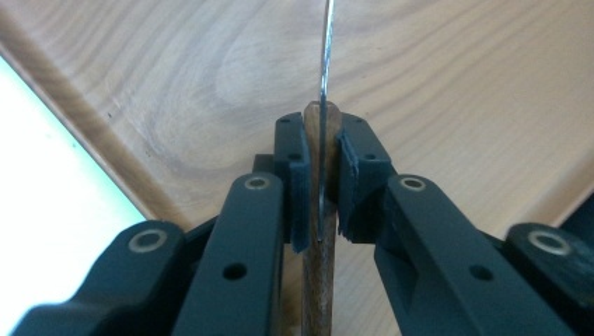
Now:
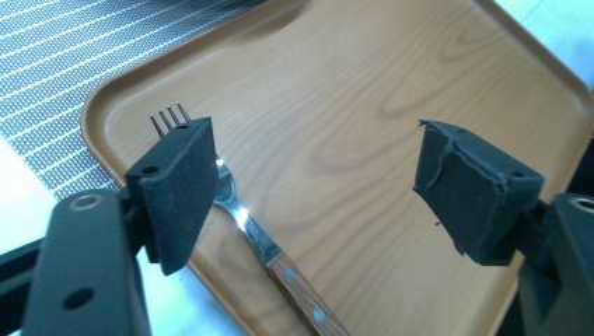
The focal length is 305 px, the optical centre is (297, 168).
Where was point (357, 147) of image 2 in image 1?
out of view
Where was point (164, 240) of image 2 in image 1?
on the gripper
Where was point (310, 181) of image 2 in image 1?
[290, 44]
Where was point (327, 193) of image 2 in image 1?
[314, 66]
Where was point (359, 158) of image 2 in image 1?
[373, 16]
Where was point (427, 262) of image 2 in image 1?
[444, 178]
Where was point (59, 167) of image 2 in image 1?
out of view
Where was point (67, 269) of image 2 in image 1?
on the gripper
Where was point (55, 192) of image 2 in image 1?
out of view
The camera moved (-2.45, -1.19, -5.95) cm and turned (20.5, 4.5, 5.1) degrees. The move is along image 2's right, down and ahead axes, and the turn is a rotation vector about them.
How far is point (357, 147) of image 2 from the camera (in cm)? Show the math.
Same point in image 1: out of view, so can't triangulate
Depth: about 21.6 cm
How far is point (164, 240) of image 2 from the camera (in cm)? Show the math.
Same point in image 1: it moves with the camera, so can't triangulate
Depth: about 8.0 cm
